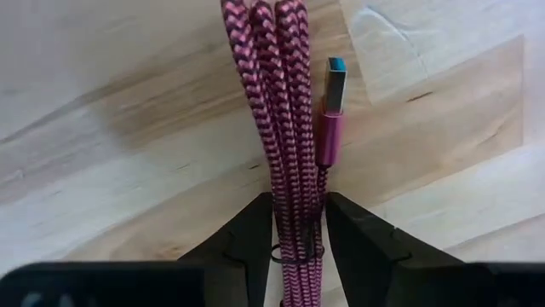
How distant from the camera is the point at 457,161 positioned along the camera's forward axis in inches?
4.44

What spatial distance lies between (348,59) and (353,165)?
4.1 centimetres

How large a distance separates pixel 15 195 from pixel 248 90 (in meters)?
0.10

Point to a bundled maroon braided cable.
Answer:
(277, 101)

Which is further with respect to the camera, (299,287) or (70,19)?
(299,287)

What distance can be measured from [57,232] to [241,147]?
3.53 inches

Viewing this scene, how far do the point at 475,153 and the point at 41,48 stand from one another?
0.16 metres

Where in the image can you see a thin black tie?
(292, 260)

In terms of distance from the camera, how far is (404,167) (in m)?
0.11

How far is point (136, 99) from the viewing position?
0.308 feet

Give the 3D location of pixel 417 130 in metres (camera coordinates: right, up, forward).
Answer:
(0.054, 0.010, 0.105)

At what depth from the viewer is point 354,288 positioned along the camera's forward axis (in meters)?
0.08

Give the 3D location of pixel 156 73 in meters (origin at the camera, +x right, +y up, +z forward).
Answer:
(-0.040, 0.028, 0.092)

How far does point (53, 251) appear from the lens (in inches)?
4.79

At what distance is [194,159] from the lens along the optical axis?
10.5cm

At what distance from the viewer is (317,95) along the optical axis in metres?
0.09

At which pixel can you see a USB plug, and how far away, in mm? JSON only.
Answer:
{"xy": [331, 89], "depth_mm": 87}

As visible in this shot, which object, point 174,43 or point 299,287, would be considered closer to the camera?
point 174,43

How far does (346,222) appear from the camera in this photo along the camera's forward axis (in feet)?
0.27
